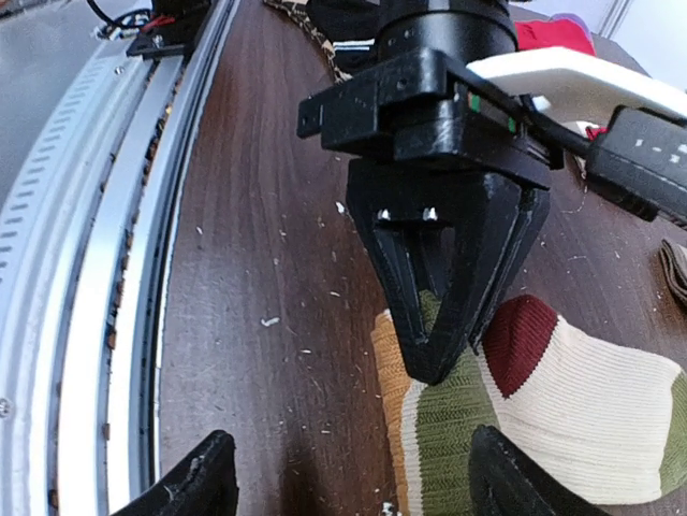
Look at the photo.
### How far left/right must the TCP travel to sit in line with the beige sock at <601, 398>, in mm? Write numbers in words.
right: one hundred thirty millimetres

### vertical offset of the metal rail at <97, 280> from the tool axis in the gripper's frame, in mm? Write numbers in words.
up: twelve millimetres

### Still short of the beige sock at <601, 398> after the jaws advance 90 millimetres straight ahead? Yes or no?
no

